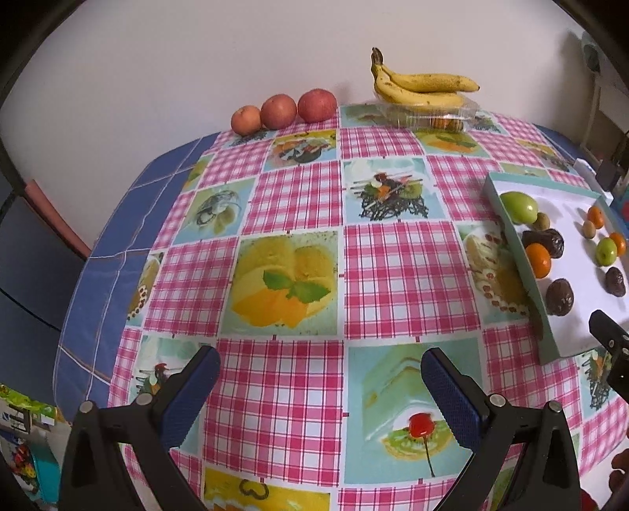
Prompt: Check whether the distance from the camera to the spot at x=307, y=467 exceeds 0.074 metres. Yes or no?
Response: Yes.

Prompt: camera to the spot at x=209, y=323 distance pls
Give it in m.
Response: The depth is 0.23 metres.

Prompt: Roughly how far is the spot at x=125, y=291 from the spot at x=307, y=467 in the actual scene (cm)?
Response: Around 34 centimetres.

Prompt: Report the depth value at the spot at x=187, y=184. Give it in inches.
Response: 15 inches or so.

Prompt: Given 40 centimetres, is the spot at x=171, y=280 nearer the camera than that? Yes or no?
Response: Yes.

